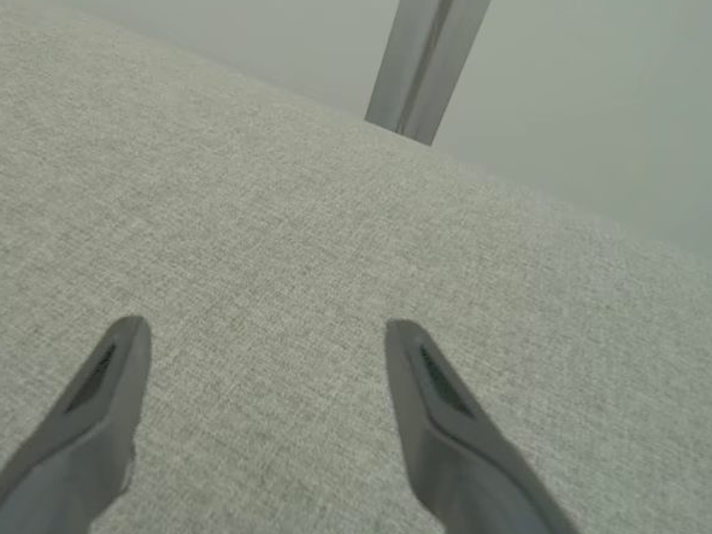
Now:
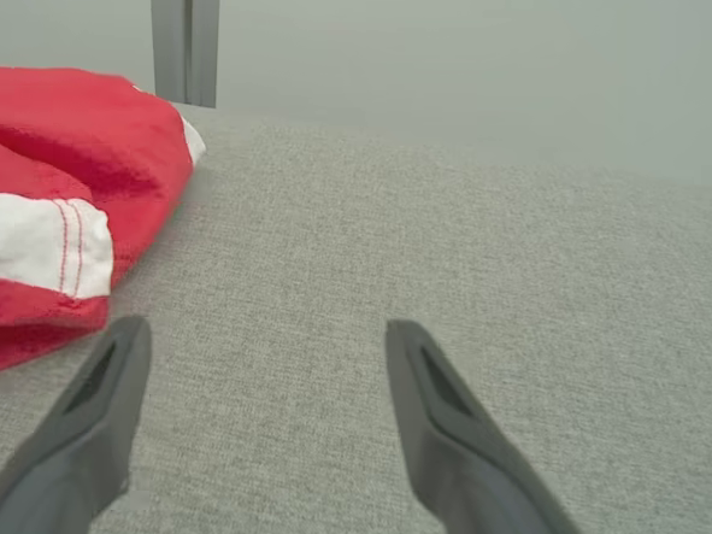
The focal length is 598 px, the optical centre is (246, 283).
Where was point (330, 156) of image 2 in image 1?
[673, 297]
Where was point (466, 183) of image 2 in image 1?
out of view
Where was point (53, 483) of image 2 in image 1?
on the gripper
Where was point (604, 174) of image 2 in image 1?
out of view
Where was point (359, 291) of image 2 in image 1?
out of view
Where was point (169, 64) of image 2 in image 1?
[392, 85]
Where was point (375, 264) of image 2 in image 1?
out of view
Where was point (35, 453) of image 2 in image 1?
on the gripper
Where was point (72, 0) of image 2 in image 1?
out of view
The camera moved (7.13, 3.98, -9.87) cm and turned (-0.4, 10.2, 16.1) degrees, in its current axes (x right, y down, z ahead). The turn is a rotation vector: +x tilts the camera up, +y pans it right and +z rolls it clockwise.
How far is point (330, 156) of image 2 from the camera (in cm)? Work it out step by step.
In image 1: (673, 297)
Lens distortion: small
With the camera's turn undone = (673, 297) rotated by (0.4, -10.2, -16.1) degrees = (519, 198)
Shift in x = 519 - 330 = 189 px
Pixels from centre = 519 - 246 = 273 px
Depth = (focal length × move right - pixels from centre × move ahead) / shift = (598 × 7.13 - 273 × (-9.87)) / 189 = (4263.74 - (-2694.51)) / 189 = 6958.25 / 189 = 36.8 cm
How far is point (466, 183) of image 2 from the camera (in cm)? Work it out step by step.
In image 1: out of view, so can't triangulate
Depth by eye ≈ 34.6 cm
